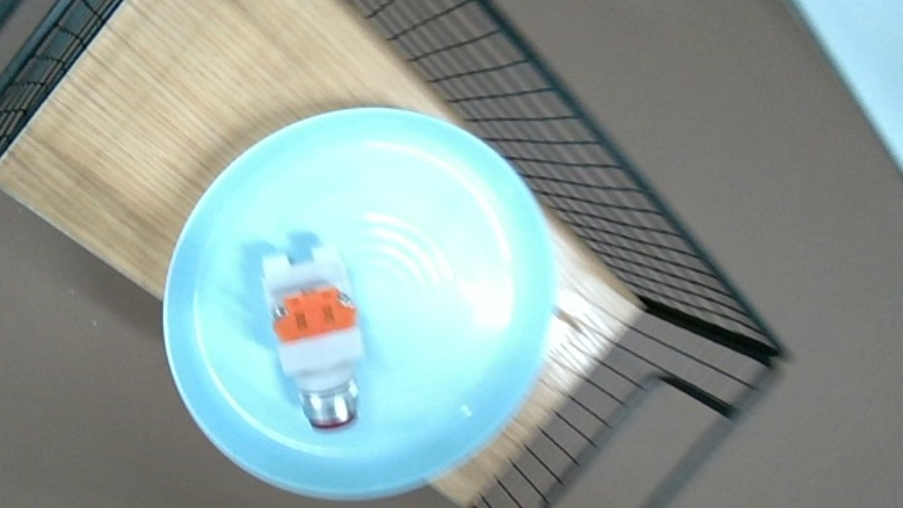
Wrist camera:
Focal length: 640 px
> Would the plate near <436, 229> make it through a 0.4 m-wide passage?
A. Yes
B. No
A. Yes
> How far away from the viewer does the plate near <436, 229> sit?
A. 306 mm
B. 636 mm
A. 306 mm
